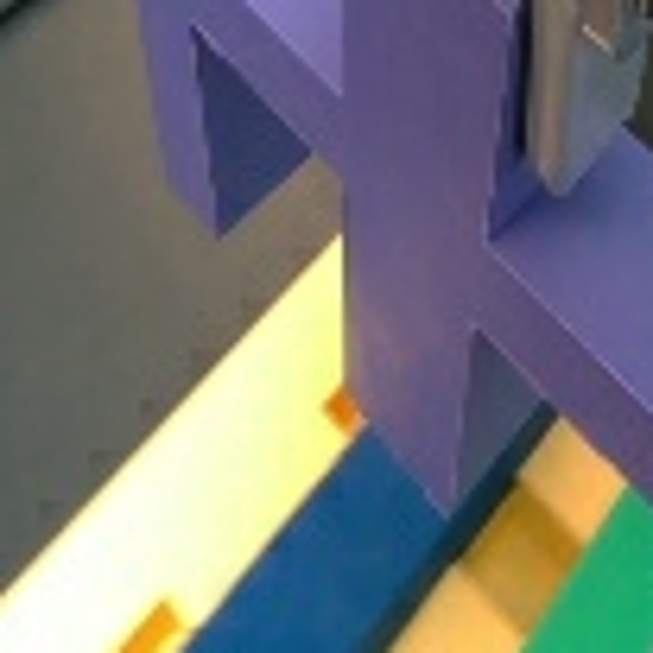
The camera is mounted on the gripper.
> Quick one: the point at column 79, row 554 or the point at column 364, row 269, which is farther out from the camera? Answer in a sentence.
Out of the point at column 364, row 269 and the point at column 79, row 554, the one further from the camera is the point at column 79, row 554.
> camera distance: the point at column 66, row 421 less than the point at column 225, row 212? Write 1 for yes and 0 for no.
0
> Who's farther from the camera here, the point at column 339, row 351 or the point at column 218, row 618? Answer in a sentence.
Of the point at column 339, row 351 and the point at column 218, row 618, the one farther from the camera is the point at column 339, row 351.
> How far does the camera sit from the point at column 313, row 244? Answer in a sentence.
The point at column 313, row 244 has a depth from the camera of 447 millimeters.
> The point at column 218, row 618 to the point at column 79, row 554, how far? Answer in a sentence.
The segment joining the point at column 218, row 618 and the point at column 79, row 554 has a length of 64 millimeters.
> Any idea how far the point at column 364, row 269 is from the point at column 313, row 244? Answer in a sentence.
The 3D distance between the point at column 364, row 269 and the point at column 313, row 244 comes to 268 millimeters.
